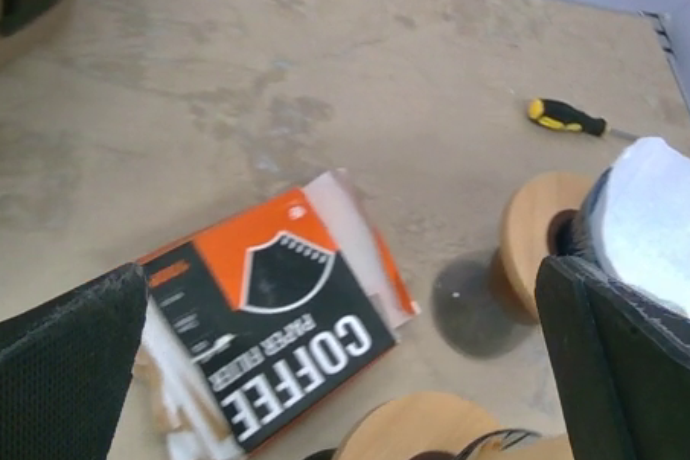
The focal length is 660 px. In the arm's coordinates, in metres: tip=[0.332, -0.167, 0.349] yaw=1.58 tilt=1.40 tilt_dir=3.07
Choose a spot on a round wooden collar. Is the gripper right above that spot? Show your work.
Round wooden collar: at (550, 195)
Where the gripper would land: (147, 451)
Error right in the picture ≈ 0.222 m
Error up in the picture ≈ 0.160 m
Picture right, in the arm's axes = (cos(yaw), sin(yaw)) = (cos(1.58), sin(1.58)) = (-0.009, 1.000)
Picture up, in the arm's axes = (-sin(yaw), cos(yaw)) = (-1.000, -0.009)
Move = error right × picture right + error up × picture up = 0.222 × (-0.009, 1.000) + 0.160 × (-1.000, -0.009) = (-0.162, 0.221) m
Target = tip + move = (0.332, -0.167) + (-0.162, 0.221) = (0.170, 0.054) m
Length of the move = √((-0.162)² + 0.221²) = 0.274 m
Lined up (within 0.02 m)? 0.274 ≥ 0.02, so no
